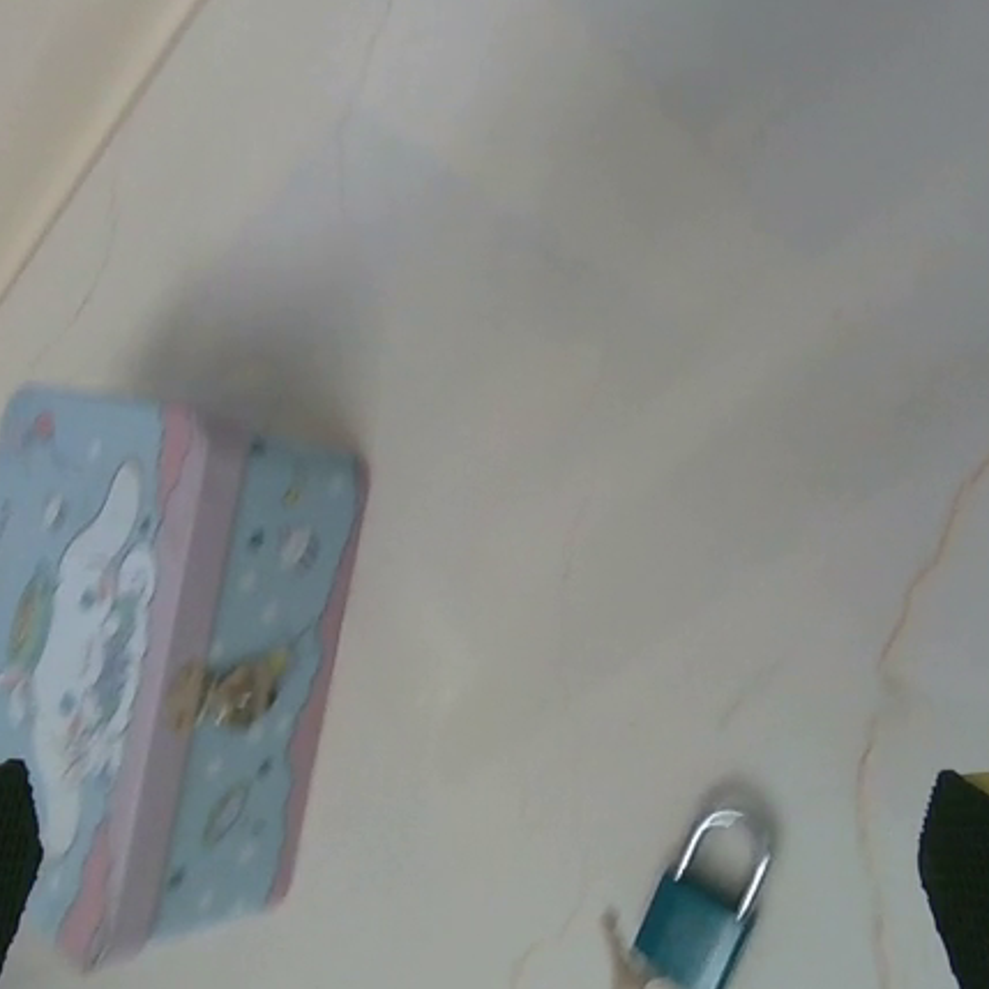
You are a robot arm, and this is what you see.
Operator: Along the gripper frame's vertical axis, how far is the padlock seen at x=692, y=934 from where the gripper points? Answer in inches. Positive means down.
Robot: 5.2
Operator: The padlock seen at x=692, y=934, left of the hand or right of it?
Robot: right
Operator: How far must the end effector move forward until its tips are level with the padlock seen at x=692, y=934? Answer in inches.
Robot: 3.4
